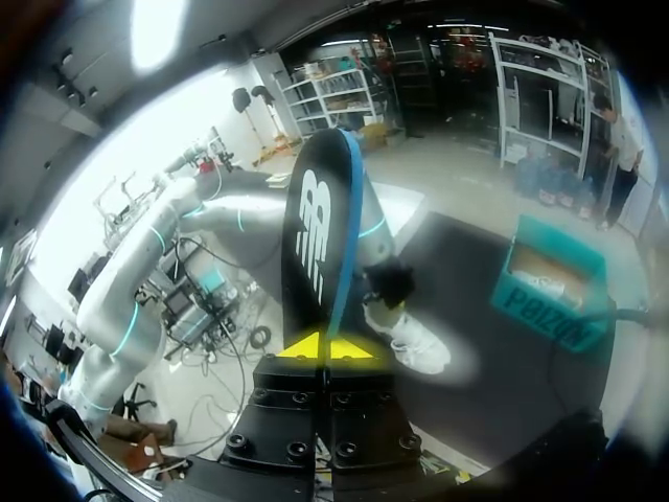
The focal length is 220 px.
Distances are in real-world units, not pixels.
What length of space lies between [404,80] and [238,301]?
582.4 cm

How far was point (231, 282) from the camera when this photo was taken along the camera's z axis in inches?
86.79

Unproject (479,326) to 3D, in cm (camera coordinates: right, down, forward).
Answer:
(43.1, 20.9, 49.7)

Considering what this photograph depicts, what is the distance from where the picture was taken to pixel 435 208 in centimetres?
200.9

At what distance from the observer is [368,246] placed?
41.1 cm

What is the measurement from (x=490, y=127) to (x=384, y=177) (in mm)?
2845

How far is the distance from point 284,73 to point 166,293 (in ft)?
17.018

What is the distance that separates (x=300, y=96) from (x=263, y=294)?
4.695m

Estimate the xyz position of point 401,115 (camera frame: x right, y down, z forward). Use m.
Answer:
(1.296, -2.426, 3.181)

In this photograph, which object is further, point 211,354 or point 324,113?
point 324,113

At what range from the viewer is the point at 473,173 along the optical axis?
2184 millimetres

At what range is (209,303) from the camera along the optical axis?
6.306 ft

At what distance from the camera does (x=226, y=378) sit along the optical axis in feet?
4.691

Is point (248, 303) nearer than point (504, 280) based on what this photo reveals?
No

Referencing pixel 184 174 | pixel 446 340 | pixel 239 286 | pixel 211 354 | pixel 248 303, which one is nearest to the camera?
pixel 446 340

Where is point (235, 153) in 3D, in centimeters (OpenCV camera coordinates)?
(-197.1, -214.0, 407.7)

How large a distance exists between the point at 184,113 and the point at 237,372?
4.370 meters

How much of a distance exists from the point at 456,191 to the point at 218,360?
287.8cm

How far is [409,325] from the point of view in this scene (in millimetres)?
506

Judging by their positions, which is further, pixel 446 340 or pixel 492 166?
pixel 492 166

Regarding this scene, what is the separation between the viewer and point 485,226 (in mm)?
1642

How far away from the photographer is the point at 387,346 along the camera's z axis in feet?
1.856

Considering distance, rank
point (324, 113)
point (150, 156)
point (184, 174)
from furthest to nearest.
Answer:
point (324, 113) → point (184, 174) → point (150, 156)
